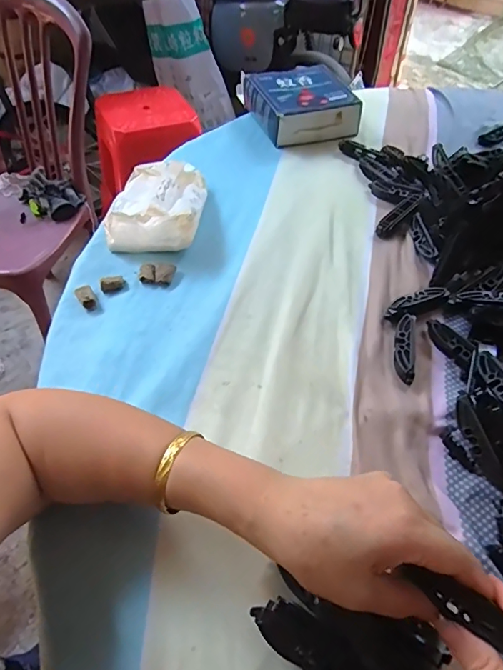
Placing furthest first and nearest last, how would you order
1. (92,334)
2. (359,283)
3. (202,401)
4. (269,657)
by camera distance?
(359,283)
(92,334)
(202,401)
(269,657)

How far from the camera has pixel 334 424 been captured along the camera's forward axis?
386 mm

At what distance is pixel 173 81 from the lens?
219.0cm

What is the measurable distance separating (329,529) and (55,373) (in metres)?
0.30

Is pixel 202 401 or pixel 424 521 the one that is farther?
pixel 202 401

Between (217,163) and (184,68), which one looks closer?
(217,163)

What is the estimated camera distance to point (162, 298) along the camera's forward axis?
0.48 metres

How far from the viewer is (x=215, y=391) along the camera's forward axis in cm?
40.4

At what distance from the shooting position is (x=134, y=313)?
0.46m

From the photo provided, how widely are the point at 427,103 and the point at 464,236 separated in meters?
0.43

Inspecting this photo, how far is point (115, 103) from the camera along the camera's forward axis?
5.009ft

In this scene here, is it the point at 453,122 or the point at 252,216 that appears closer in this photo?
the point at 252,216

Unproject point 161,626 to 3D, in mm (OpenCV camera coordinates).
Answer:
(-59, 191, 295)

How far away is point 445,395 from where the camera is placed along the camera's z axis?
413 millimetres

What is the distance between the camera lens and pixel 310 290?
1.607 feet

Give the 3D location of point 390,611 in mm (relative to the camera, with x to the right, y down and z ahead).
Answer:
(73, 146, 237)

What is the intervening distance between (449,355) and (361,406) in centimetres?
11.9

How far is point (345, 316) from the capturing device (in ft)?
1.54

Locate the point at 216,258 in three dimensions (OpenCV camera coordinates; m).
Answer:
(-0.041, -0.087, 0.517)

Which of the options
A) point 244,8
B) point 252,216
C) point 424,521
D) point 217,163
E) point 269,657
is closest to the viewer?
point 424,521

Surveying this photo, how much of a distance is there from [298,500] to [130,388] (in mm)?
212

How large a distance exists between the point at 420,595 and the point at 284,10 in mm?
2388

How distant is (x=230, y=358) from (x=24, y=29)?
48.32 inches
